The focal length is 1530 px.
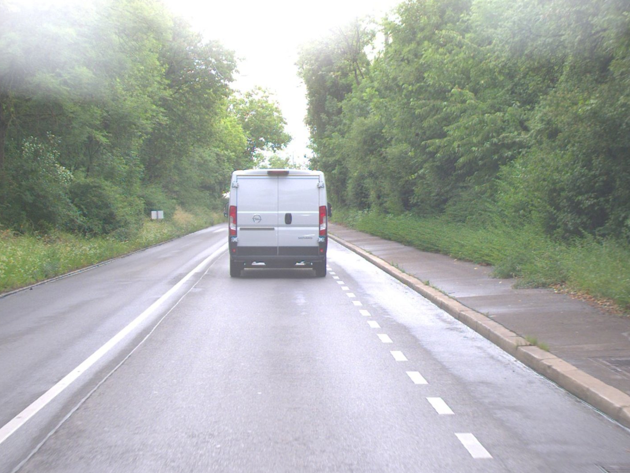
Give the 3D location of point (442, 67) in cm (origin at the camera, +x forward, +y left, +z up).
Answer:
(4202, -350, 459)

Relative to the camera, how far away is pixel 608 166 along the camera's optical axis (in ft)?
84.6

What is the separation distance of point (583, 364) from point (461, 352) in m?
2.68

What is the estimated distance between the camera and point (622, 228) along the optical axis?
85.0 ft

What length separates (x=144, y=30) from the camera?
152 ft

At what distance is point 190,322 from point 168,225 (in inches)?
2092

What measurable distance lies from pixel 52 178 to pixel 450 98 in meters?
13.5

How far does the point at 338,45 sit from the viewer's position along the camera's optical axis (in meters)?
75.0

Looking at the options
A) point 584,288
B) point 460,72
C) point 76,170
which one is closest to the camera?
point 584,288

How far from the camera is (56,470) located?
9.16 m

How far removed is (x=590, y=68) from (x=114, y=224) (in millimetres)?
25443

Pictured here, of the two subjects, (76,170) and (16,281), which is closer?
(16,281)

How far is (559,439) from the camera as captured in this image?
10496 mm

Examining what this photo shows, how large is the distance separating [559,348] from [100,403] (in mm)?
5196

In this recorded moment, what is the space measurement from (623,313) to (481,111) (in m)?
19.3

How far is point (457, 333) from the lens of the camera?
62.4ft

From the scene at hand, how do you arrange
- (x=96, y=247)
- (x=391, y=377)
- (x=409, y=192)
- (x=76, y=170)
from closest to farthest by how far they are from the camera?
(x=391, y=377), (x=96, y=247), (x=76, y=170), (x=409, y=192)

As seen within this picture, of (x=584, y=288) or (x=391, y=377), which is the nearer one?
(x=391, y=377)

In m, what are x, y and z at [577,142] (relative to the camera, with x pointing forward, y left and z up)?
(28.34, -4.85, 1.72)

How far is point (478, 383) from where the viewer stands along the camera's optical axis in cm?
1391

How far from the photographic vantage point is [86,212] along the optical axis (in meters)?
46.9

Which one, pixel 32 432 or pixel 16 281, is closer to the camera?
pixel 32 432

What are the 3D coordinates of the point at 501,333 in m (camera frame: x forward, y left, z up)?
(17.87, -2.17, -1.12)
